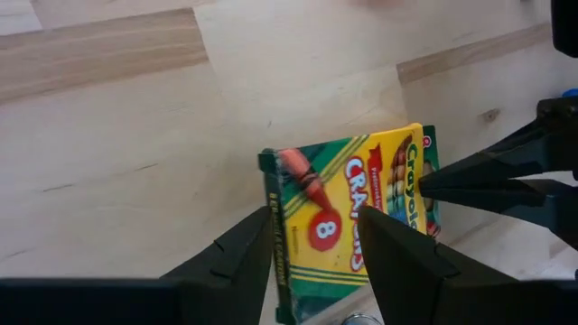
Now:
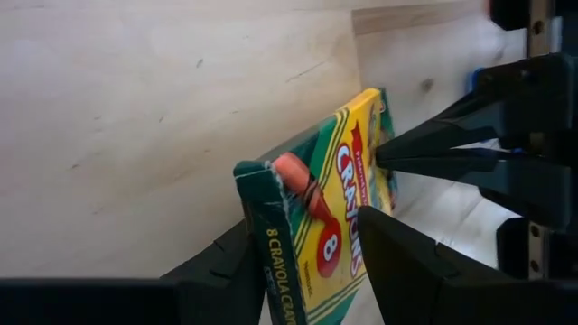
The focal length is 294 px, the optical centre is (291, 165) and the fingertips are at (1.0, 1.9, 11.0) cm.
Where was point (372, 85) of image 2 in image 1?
[416, 121]
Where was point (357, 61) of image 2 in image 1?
[404, 105]
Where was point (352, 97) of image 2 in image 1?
[388, 129]
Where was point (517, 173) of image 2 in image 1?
[568, 209]
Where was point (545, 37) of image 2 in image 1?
out of view
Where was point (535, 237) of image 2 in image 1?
out of view
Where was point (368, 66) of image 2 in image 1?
[415, 107]
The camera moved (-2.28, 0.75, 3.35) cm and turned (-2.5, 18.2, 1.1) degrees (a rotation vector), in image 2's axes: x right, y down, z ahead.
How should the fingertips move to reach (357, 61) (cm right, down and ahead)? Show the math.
Same point in image 1: (404, 105)
Lens distortion: small
With the camera's turn undone = (404, 105) rotated by (2.5, -18.2, -1.1) degrees = (305, 95)
Parallax in x = 305 - 357 = -52 px
Pixels from centre = 305 - 291 = 14 px
Depth = (focal length × move right - pixels from centre × move ahead) / parallax = (294 × (-2.28) - 14 × 3.35) / (-52) = (-670.32 - 46.9) / (-52) = -717.22 / (-52) = 13.8 cm
Right of the camera = (x - centre x) × depth / focal length = (357 - 291) × 13.8 / 294 = 3.1 cm
Down from the camera = (y - centre y) × depth / focal length = (61 - 165) × 13.8 / 294 = -4.9 cm
Offset = (right, down, depth) - fingertips = (3.1, -4.9, 13.8) - (1.0, 1.9, 11.0) = (2.1, -6.8, 2.8) cm
Would the fingertips close on that exact spot? no
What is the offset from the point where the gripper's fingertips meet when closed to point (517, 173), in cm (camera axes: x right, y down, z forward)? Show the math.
Same point in image 1: (568, 209)
Lens distortion: small
With the camera's turn undone = (568, 209) rotated by (2.5, -18.2, -1.1) degrees = (428, 185)
Parallax in x = 428 - 517 = -89 px
Pixels from centre = 428 - 291 = 137 px
Depth = (focal length × move right - pixels from centre × move ahead) / parallax = (294 × (-2.28) - 137 × 3.35) / (-89) = (-670.32 - 458.95) / (-89) = -1129.27 / (-89) = 12.7 cm
Right of the camera = (x - centre x) × depth / focal length = (517 - 291) × 12.7 / 294 = 9.8 cm
Down from the camera = (y - centre y) × depth / focal length = (173 - 165) × 12.7 / 294 = 0.3 cm
Offset = (right, down, depth) - fingertips = (9.8, 0.3, 12.7) - (1.0, 1.9, 11.0) = (8.8, -1.6, 1.7) cm
Would the fingertips close on that exact spot? no
